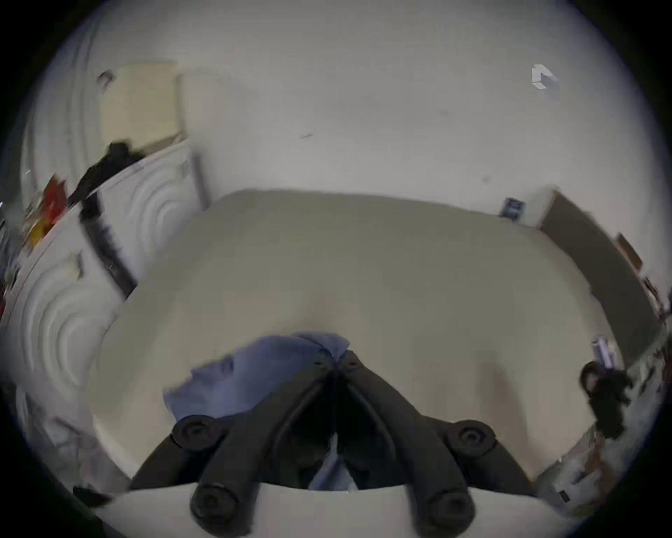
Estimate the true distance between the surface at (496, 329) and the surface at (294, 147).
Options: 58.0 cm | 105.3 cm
105.3 cm
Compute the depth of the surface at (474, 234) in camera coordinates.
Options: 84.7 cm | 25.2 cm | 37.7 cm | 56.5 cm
84.7 cm
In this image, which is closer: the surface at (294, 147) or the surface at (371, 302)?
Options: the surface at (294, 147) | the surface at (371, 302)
the surface at (371, 302)
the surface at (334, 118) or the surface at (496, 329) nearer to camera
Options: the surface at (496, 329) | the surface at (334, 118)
the surface at (496, 329)
